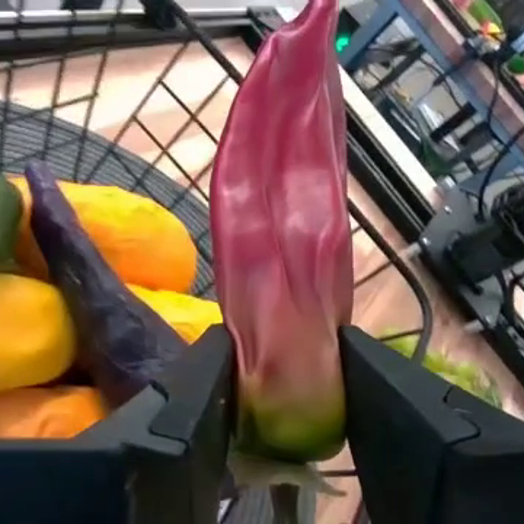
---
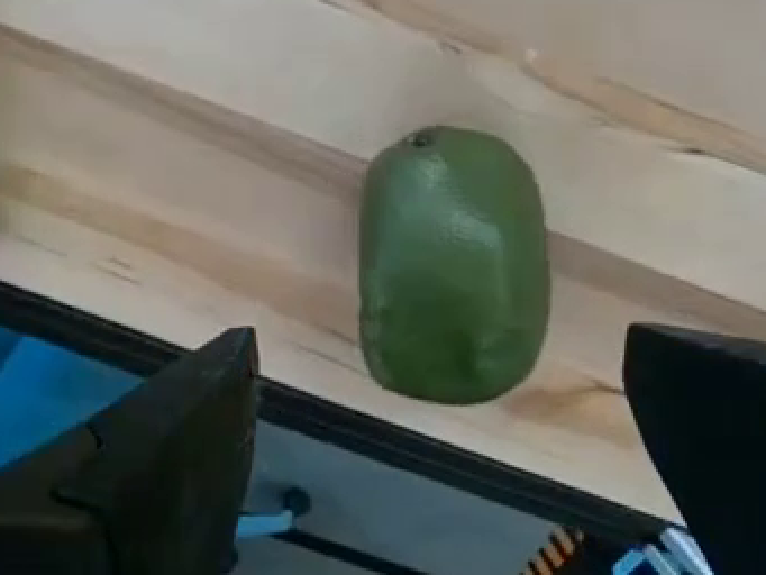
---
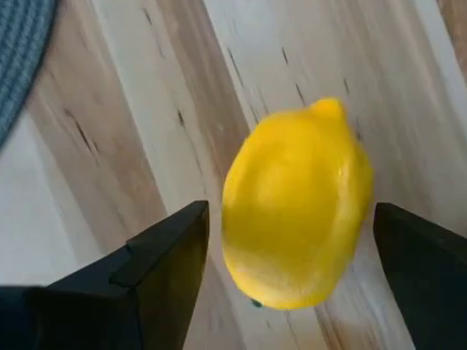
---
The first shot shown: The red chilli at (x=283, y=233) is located three centimetres from the end effector's fingertips.
